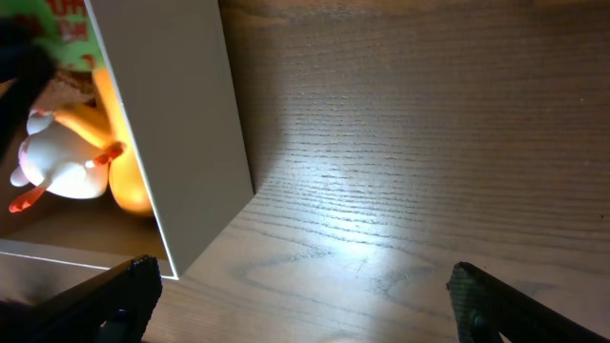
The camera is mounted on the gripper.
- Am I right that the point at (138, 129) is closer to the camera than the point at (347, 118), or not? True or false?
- true
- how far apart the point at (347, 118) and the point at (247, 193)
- 3.7 inches
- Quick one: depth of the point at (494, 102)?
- 7.3 inches
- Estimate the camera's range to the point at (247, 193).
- 9.5 inches
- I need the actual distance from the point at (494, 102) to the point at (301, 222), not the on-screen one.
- 6.4 inches
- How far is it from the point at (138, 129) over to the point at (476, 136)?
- 7.6 inches
